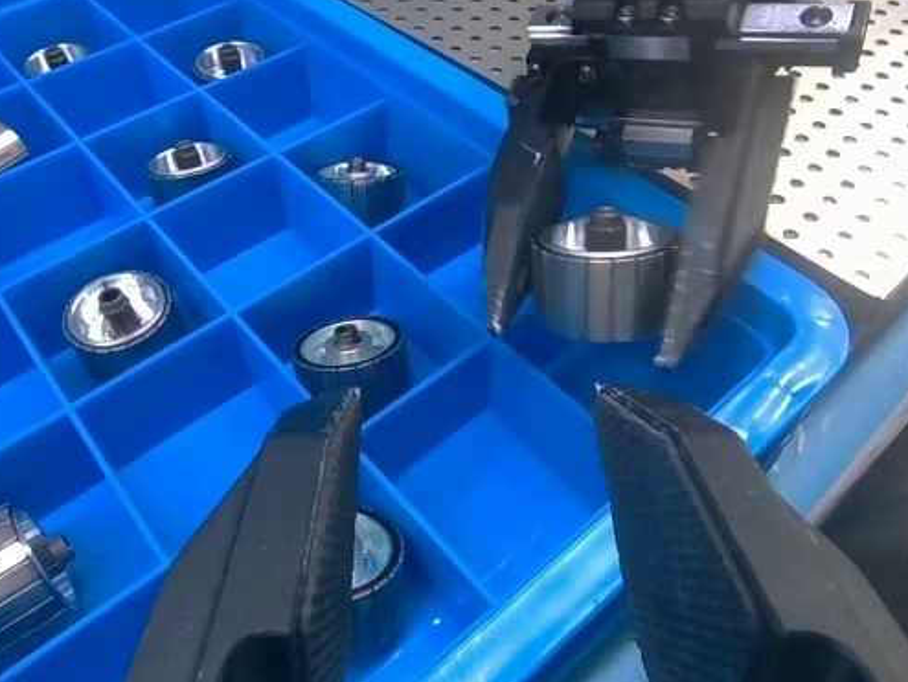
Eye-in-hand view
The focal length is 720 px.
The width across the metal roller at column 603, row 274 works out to 3.2 centimetres.
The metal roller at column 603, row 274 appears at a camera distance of 16.3 centimetres.
